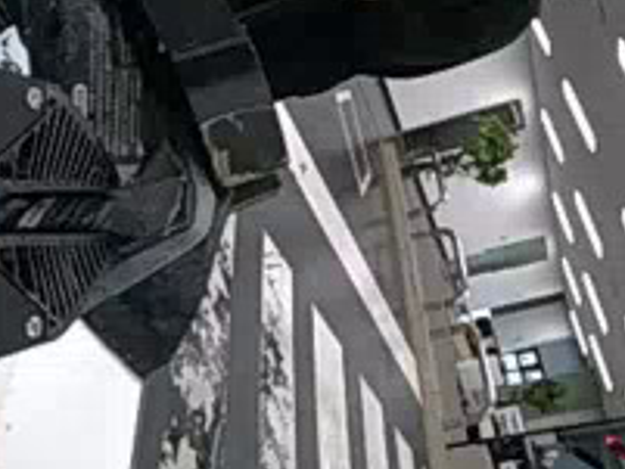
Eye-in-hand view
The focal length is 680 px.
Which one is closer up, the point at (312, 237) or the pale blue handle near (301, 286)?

not in frame

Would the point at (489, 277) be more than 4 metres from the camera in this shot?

yes

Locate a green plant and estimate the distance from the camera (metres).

(492, 150), 8.86 metres

